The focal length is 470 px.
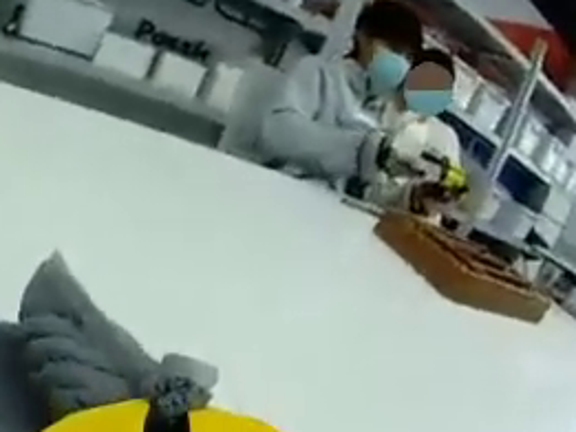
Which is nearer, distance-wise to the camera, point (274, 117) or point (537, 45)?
point (274, 117)

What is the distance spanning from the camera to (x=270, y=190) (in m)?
0.804

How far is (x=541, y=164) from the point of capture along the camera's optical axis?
328.6cm

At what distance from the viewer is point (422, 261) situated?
75.4 centimetres

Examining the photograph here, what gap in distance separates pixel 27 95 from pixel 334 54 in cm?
164.8

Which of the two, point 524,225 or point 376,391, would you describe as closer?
point 376,391

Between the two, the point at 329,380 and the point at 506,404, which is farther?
the point at 506,404

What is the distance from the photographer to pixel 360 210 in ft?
3.362

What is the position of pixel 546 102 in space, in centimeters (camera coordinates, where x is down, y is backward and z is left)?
(-85.5, -336.8, -220.2)

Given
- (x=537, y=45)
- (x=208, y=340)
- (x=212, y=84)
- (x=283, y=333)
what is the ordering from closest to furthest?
(x=208, y=340), (x=283, y=333), (x=212, y=84), (x=537, y=45)

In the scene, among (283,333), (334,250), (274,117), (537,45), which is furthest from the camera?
(537,45)

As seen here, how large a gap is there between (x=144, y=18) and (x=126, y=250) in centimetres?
225.7

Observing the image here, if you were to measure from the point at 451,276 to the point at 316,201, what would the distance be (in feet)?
1.017

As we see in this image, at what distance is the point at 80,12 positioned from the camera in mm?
1757

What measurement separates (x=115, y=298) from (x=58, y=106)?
530 mm

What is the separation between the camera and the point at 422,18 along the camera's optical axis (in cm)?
298.3

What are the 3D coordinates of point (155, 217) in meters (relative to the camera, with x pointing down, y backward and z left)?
(0.002, -0.455, 0.132)

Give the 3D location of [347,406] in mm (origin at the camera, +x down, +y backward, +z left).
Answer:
(132, -310, -48)

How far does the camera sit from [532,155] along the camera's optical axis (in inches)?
126.59

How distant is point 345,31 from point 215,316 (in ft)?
6.493

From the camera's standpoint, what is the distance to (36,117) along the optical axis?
577mm

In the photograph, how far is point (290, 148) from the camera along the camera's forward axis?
47.20 inches

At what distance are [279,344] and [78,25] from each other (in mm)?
1937
